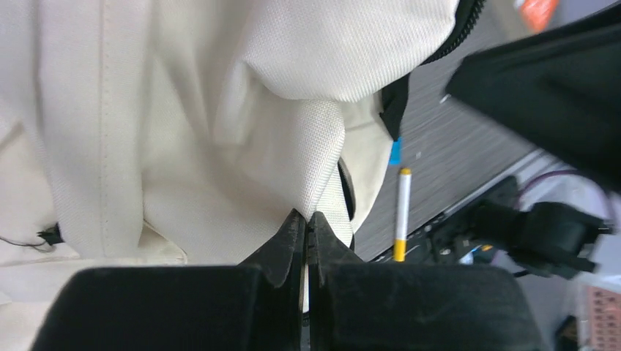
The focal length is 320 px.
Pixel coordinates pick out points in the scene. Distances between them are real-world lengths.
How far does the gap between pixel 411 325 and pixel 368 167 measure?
11.59 inches

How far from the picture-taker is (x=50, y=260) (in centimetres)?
23.0

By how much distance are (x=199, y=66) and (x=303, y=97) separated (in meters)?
0.11

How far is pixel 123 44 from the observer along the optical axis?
0.642 ft

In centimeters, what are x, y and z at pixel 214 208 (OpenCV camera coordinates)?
(-6.6, 2.1, 21.8)

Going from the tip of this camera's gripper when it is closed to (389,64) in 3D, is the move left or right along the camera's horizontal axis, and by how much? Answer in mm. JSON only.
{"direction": "right", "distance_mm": 34}

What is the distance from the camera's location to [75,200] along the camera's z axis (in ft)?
0.66

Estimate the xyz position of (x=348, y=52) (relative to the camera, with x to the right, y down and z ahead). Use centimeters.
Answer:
(1.5, -5.0, 12.6)

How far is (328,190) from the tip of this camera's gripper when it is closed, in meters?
0.02

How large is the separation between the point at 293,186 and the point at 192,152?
116mm

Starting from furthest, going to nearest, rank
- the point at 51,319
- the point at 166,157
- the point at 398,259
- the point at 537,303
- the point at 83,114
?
the point at 537,303, the point at 398,259, the point at 166,157, the point at 83,114, the point at 51,319

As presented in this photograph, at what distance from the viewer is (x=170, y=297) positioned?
0.03 metres

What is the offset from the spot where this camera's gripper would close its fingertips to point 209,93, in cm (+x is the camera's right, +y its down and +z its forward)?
(-6.9, -7.7, 7.2)

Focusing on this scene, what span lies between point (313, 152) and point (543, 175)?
22.63 inches

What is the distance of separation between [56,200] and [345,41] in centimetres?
20.3

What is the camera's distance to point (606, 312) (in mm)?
663

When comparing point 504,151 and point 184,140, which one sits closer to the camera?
point 184,140

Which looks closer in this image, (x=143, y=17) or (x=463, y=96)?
(x=463, y=96)

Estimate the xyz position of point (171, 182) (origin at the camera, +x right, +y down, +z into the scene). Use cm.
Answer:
(-9.9, 0.3, 22.5)

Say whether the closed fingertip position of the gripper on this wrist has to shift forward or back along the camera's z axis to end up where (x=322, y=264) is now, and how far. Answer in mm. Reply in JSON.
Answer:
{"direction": "back", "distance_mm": 69}

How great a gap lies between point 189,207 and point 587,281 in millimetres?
419

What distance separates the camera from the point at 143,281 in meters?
0.03

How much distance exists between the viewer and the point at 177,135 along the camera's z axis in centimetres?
22.5

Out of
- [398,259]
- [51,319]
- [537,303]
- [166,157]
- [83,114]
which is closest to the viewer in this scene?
[51,319]

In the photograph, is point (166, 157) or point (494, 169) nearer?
point (166, 157)

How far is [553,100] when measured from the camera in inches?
4.77

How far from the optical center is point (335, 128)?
139 millimetres
